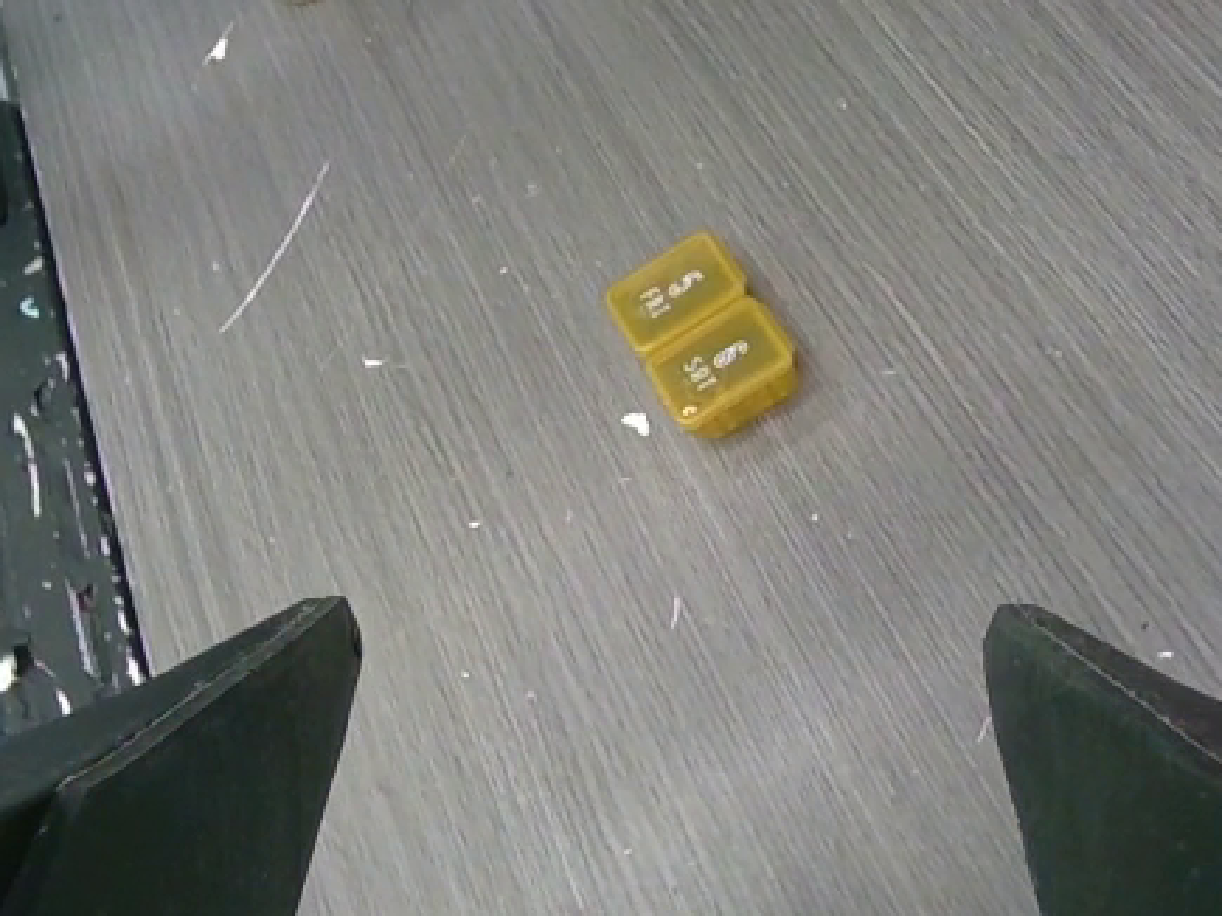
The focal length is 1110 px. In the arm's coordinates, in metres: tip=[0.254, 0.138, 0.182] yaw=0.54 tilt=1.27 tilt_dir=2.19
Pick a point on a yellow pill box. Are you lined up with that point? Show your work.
Yellow pill box: pixel (726, 372)
Spot straight below the gripper: (819, 787)
Error right in the picture ≈ -0.019 m
Error up in the picture ≈ 0.116 m
Picture right, in the arm's axes = (cos(yaw), sin(yaw)) = (cos(0.54), sin(0.54)) = (0.858, 0.514)
Picture up, in the arm's axes = (-sin(yaw), cos(yaw)) = (-0.514, 0.858)
Move = error right × picture right + error up × picture up = -0.019 × (0.858, 0.514) + 0.116 × (-0.514, 0.858) = (-0.076, 0.090) m
Goal = tip + move = (0.254, 0.138) + (-0.076, 0.090) = (0.178, 0.228) m
Length of the move = √((-0.076)² + 0.090²) = 0.118 m
Lined up (within 0.02 m)? 0.118 ≥ 0.02, so no
